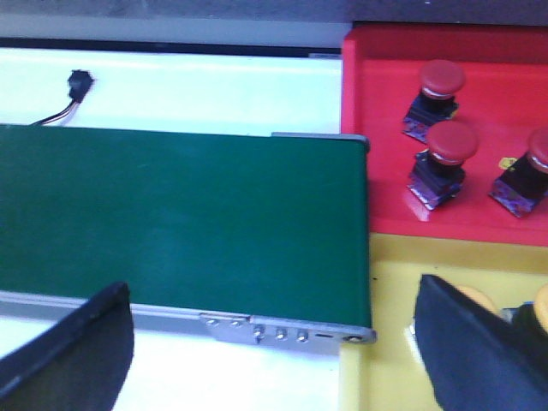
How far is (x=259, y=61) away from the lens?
0.496 metres

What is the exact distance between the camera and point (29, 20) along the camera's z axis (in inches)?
19.86

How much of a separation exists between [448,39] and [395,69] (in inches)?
2.32

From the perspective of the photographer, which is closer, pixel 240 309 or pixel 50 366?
pixel 50 366

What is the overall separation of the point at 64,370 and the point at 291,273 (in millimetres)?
213

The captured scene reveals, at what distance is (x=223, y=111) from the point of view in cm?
45.8

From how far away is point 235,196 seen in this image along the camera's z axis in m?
0.318

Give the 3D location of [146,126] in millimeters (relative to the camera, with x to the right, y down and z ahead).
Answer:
(-133, -75, 454)

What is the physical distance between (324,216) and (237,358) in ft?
0.425

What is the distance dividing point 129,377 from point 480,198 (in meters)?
0.329

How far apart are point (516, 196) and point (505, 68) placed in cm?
18.0

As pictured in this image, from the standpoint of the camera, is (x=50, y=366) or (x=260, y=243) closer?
(x=50, y=366)

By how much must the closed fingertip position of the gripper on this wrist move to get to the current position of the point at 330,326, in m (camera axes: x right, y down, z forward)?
(0.034, 0.050, 0.148)

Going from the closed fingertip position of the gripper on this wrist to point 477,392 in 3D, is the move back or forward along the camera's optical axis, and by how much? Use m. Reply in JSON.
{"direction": "back", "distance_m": 0.031}

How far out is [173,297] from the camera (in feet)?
0.921

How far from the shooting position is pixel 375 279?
34.9 centimetres

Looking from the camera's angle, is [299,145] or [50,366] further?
[299,145]

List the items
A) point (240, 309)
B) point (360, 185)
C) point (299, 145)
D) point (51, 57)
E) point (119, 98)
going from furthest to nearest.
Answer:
point (51, 57)
point (119, 98)
point (299, 145)
point (360, 185)
point (240, 309)

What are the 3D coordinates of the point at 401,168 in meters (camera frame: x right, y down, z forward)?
(0.124, -0.026, 0.402)

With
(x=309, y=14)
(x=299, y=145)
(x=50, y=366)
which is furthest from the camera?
(x=309, y=14)

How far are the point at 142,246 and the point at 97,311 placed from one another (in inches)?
8.41

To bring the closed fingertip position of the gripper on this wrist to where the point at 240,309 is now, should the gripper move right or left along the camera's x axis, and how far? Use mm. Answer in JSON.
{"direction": "left", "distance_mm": 23}

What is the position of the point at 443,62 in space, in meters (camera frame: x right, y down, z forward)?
(0.148, -0.115, 0.364)

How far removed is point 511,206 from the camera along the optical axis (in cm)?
36.4

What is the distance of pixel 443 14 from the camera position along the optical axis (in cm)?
41.7

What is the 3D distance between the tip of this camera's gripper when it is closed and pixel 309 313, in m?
0.161

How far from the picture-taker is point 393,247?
0.344 m
